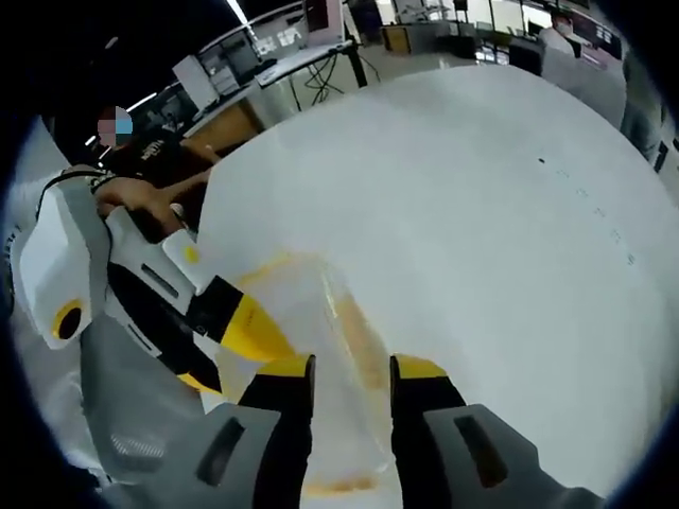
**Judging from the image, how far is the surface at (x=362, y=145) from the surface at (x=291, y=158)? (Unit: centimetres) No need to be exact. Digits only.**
14

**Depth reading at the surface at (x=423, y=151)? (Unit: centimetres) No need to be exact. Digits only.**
30

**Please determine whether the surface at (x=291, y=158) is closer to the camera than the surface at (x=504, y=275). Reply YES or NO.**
NO.

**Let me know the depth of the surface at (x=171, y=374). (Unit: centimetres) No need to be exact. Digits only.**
22

